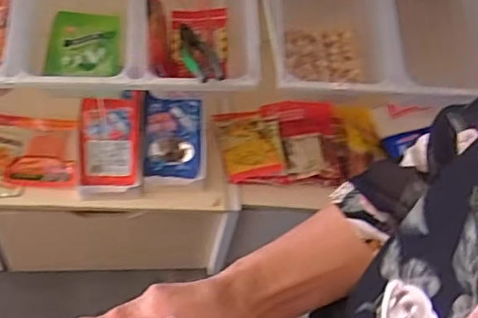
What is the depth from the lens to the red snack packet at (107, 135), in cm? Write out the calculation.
Edge pixels: (125, 92), (123, 191)
Real size across the line of sight ≈ 20.0 cm
Apparent size = √((125 − 123)² + (191 − 92)²) = 99 px
Focal length ≈ 540 px
Distance = focal length × real size ÷ apparent size = 540 × 20.0 ÷ 99 = 109.1 cm
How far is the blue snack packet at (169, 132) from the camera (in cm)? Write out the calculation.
Edge pixels: (173, 98), (173, 179)
Real size across the line of sight ≈ 16.9 cm
Apparent size = 179 − 98 = 81 px
Distance = focal length × real size ÷ apparent size = 540 × 16.9 ÷ 81 = 112.7 cm
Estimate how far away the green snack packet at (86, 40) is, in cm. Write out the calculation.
Edge pixels: (46, 46), (121, 45)
Real size across the line of sight ≈ 14.0 cm
Apparent size = √((121 − 46)² + (46 − 45)²) = 75 px
Distance = focal length × real size ÷ apparent size = 540 × 14.0 ÷ 75 = 100.8 cm
